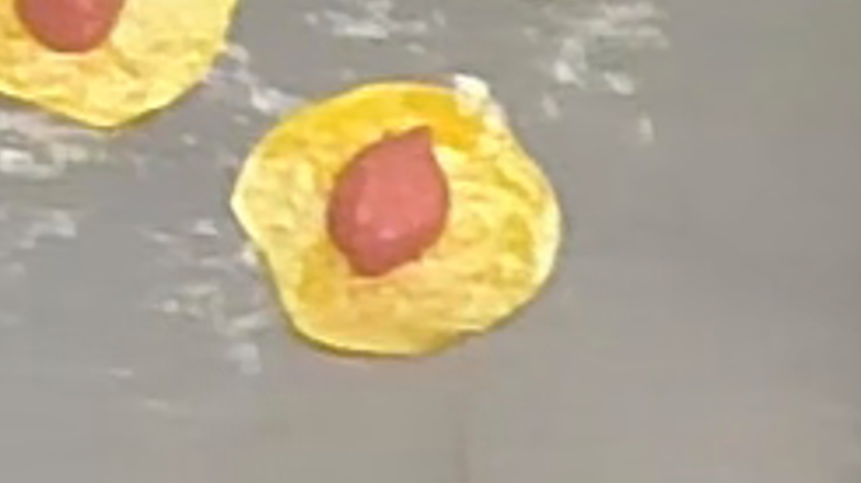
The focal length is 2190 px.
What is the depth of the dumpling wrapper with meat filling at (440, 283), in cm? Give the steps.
Edges: (234, 217), (563, 217)
Actual size ≈ 9.1 cm
Size in pixels = 563 - 234 = 329 px
Depth = focal length × actual size / size in pixels = 2190 × 9.1 / 329 = 60.6 cm
